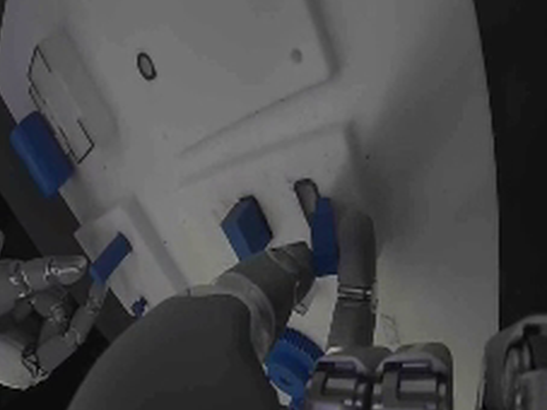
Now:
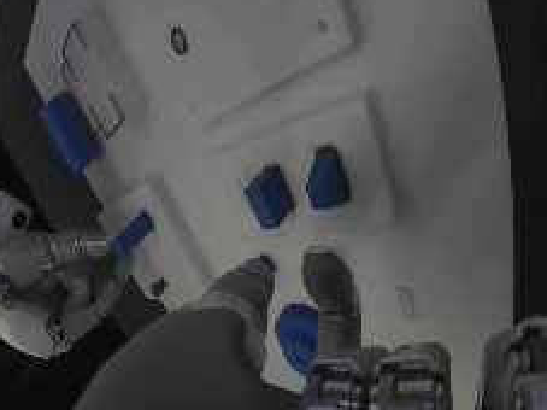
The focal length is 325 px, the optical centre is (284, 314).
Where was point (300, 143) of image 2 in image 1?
[276, 175]
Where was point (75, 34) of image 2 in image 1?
[39, 58]
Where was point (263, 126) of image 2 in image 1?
[238, 153]
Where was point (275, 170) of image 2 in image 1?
[252, 200]
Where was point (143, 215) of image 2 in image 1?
[120, 238]
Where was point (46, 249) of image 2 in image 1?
[18, 278]
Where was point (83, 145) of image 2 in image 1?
[56, 166]
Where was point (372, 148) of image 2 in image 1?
[352, 181]
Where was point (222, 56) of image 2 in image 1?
[192, 83]
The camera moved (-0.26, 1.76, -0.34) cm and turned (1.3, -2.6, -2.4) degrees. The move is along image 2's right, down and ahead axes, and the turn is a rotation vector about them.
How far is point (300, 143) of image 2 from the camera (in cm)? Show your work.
Match in image 1: (276, 175)
Lens distortion: too large to triangulate
Depth: about 14.5 cm
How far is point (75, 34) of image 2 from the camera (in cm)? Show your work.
Match in image 1: (39, 58)
Lens distortion: too large to triangulate
Depth: about 15.8 cm
